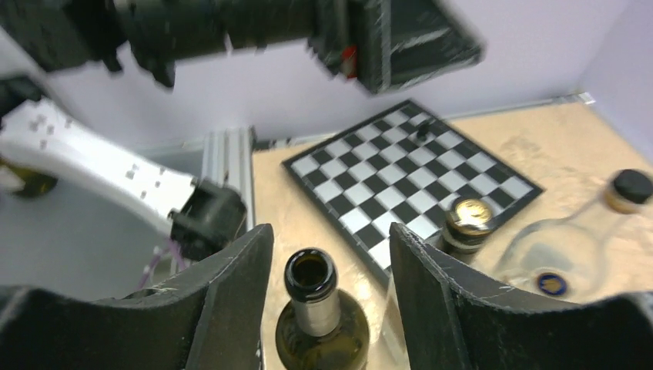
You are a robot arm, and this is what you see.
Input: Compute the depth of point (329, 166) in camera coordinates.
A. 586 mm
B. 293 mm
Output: A
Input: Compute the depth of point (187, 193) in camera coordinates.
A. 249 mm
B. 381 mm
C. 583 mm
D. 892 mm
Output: B
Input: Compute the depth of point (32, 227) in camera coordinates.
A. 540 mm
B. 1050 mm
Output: A
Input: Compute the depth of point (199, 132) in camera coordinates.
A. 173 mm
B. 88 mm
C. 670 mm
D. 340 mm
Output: C
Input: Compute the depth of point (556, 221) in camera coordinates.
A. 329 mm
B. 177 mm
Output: A
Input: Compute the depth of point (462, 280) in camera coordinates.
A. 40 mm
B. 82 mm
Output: B
